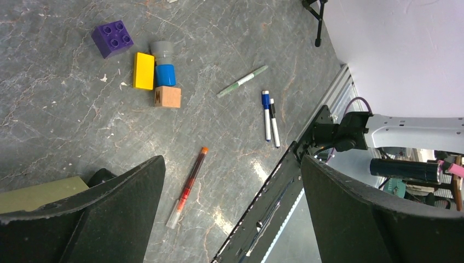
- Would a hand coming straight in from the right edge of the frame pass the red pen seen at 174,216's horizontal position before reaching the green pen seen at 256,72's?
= no
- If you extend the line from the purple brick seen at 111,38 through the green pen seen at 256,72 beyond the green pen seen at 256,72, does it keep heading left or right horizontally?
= right
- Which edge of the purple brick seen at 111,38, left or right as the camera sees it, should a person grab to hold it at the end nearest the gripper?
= right
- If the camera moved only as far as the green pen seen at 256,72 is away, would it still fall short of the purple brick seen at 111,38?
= no
